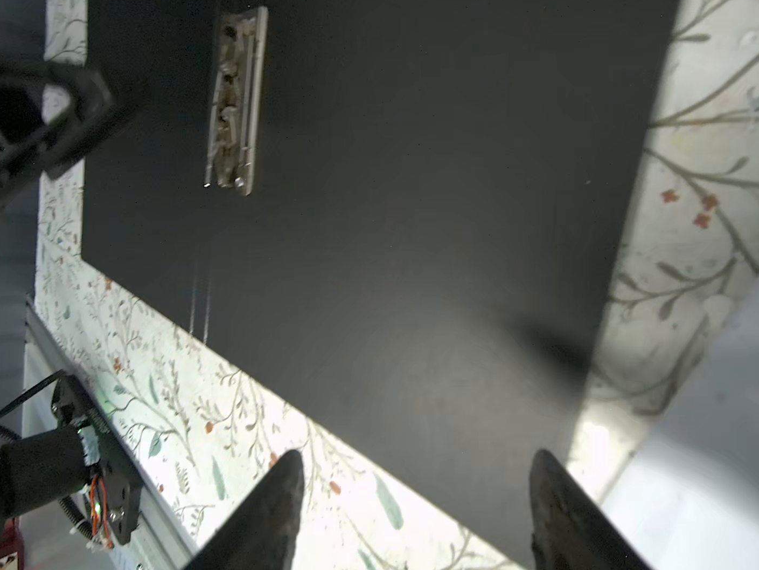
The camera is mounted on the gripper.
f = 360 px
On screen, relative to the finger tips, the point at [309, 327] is higher.
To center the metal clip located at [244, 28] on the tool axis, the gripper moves 101 millimetres left and 108 millimetres up.
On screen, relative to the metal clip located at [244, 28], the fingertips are lower.
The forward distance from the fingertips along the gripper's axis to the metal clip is 194 millimetres.
